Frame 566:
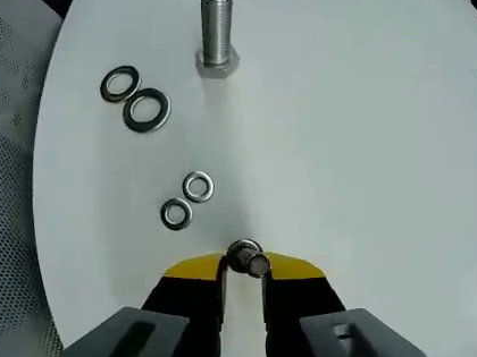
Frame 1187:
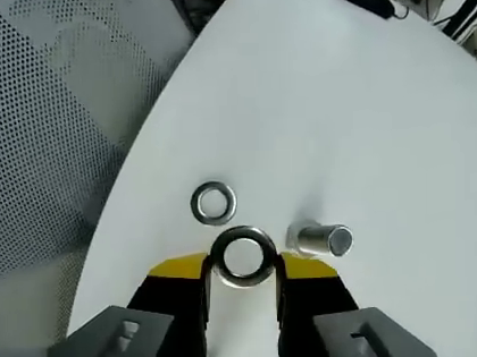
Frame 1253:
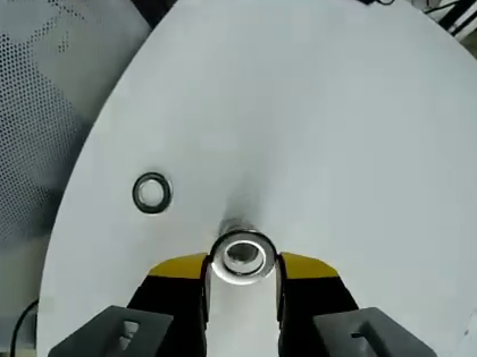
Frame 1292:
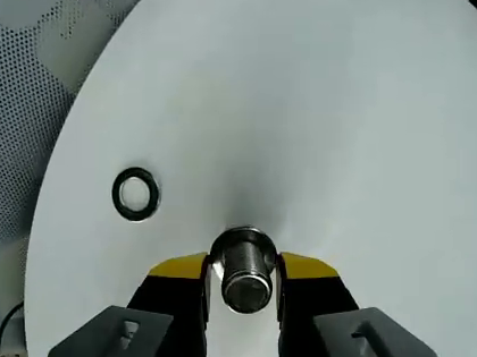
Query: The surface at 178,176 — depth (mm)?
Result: 151 mm
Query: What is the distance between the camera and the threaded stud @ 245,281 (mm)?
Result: 83 mm
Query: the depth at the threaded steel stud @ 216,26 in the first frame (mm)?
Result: 127 mm
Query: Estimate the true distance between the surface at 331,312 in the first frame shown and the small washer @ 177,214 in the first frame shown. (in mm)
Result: 103 mm
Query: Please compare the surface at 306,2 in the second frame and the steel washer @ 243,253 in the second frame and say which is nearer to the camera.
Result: the steel washer @ 243,253 in the second frame
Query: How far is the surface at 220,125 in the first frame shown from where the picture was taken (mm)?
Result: 160 mm
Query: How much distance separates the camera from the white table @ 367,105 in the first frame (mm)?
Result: 176 mm
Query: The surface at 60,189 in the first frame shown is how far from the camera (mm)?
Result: 139 mm
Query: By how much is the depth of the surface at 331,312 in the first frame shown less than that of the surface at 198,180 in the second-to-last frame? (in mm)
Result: 131 mm
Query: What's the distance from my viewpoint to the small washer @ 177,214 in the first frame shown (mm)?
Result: 143 mm
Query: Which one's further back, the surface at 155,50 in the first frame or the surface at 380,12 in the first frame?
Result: the surface at 380,12 in the first frame
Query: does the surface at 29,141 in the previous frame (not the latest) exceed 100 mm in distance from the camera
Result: yes
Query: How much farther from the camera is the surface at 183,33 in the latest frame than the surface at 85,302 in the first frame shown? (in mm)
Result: 33 mm
